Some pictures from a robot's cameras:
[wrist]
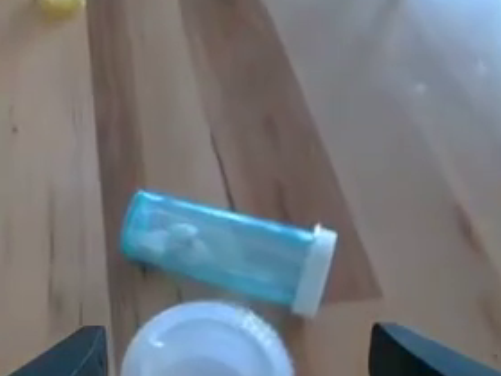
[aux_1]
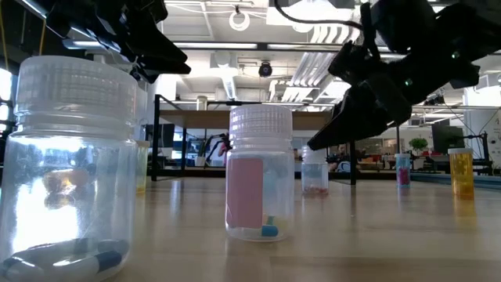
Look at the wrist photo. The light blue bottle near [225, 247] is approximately 0.9 inches in width.
